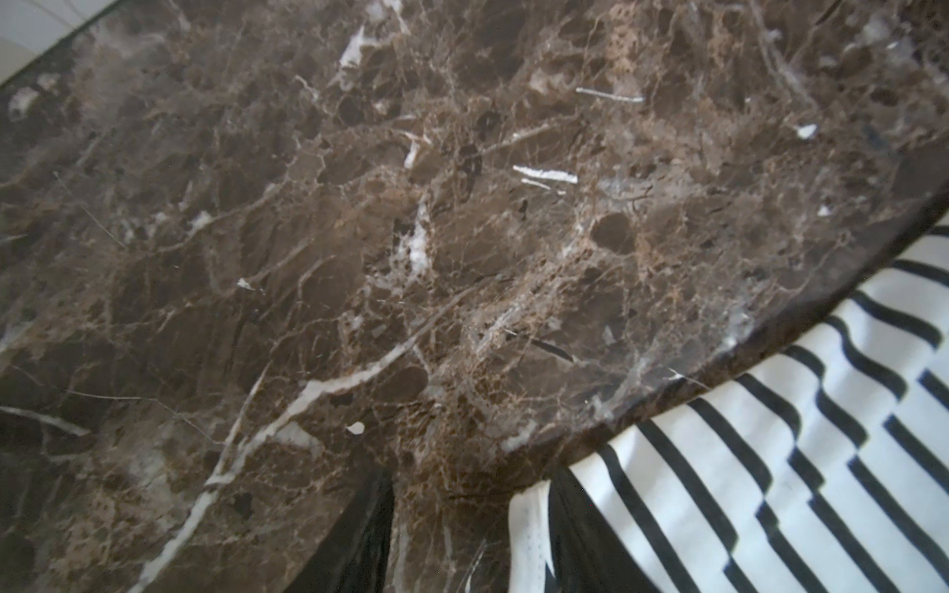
The horizontal offset in the image from the tool tip to the striped cloth at (782, 485) is 11 cm right.
Depth-wise, along the approach, the striped cloth at (782, 485) lies in front of the fingers by 1 cm.
Going by the hand-eye camera, the hand must shift toward the striped cloth at (782, 485) down.
